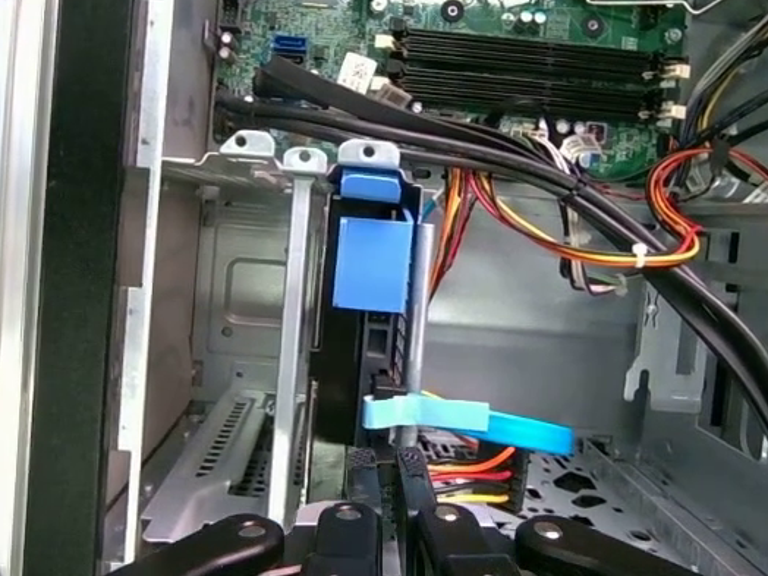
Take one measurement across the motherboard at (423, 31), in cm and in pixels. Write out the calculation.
Actual size ≈ 24.3 cm
Opposite edges: (217, 31), (683, 31)
Size in pixels = 683 − 217 = 466 px
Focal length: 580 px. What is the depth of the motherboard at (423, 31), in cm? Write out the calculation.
Distance = focal length × actual size ÷ size in pixels = 580 × 24.3 ÷ 466 = 30.2 cm
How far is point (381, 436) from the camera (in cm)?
17.1
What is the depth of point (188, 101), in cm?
25.3
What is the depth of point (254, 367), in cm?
31.8
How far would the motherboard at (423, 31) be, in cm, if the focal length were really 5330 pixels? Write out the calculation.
Distance = focal length × actual size ÷ size in pixels = 5330 × 24.3 ÷ 466 = 277.9 cm
